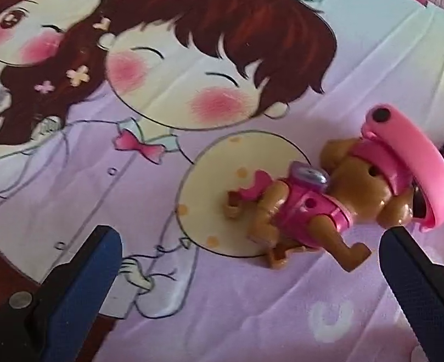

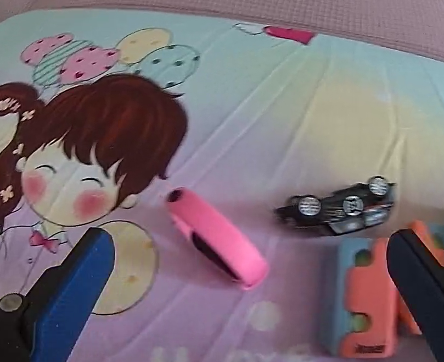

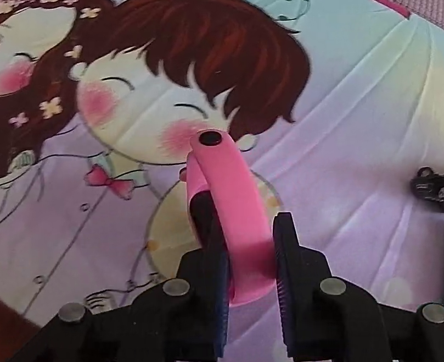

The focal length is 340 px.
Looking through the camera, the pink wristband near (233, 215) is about 11 cm away.
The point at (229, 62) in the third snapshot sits 20 cm from the camera.
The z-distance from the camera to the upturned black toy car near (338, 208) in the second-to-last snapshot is 18 cm.
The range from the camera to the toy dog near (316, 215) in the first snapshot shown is 13 cm.
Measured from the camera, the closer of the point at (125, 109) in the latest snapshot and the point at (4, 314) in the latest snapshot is the point at (4, 314) in the latest snapshot.
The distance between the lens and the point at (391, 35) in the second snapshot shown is 32 cm.
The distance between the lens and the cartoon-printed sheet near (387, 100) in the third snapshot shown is 20 cm.
